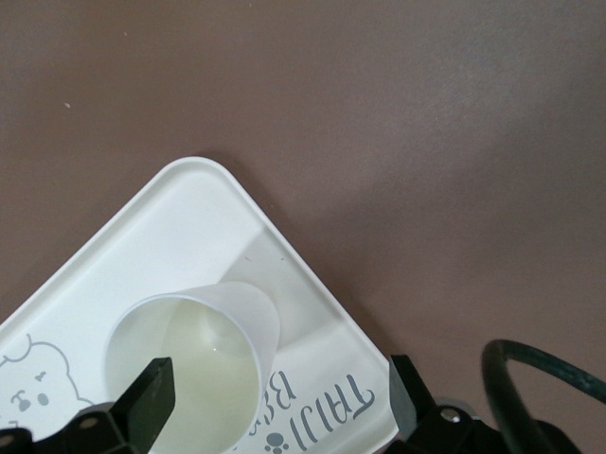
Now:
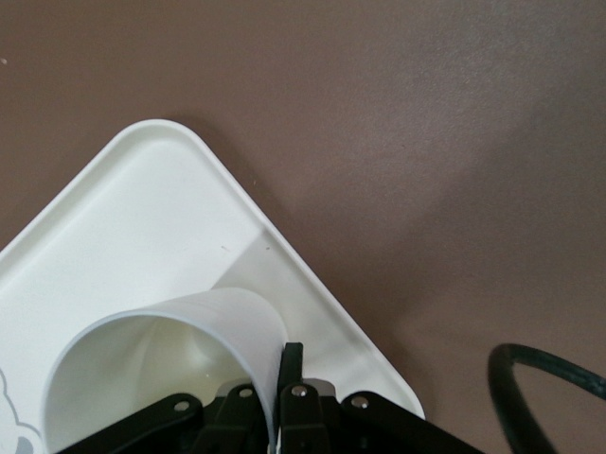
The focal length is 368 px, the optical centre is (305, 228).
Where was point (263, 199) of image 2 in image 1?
[278, 219]
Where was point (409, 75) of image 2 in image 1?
[394, 121]
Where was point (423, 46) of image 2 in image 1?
[405, 99]
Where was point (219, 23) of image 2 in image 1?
[242, 77]
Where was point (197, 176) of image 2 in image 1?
[225, 201]
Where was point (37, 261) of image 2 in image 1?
[94, 268]
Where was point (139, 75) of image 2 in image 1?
[177, 118]
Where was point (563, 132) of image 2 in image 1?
[515, 168]
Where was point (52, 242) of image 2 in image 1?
[106, 253]
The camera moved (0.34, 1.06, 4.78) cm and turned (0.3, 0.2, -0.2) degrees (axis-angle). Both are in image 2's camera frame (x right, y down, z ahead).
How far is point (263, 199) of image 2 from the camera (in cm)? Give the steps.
In image 1: (278, 219)
Lens distortion: small
With the camera's turn undone = (278, 219) rotated by (-0.3, -0.2, 0.2) degrees = (277, 221)
Shift in y = 221 - 199 = 22 px
Pixels from centre = 221 - 228 = -7 px
Depth = (focal length * move down - pixels from centre * move ahead) / shift = (368 * 1.06 - (-7) * 4.78) / 22 = (390.08 - (-33.46)) / 22 = 423.54 / 22 = 19.3 cm
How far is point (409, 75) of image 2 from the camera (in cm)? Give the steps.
In image 1: (394, 121)
Lens distortion: small
With the camera's turn undone = (394, 121) rotated by (-0.3, -0.2, 0.2) degrees = (393, 123)
Shift in y = 123 - 75 = 48 px
Pixels from centre = 123 - 228 = -105 px
Depth = (focal length * move down - pixels from centre * move ahead) / shift = (368 * 1.06 - (-105) * 4.78) / 48 = (390.08 - (-501.9)) / 48 = 891.98 / 48 = 18.6 cm
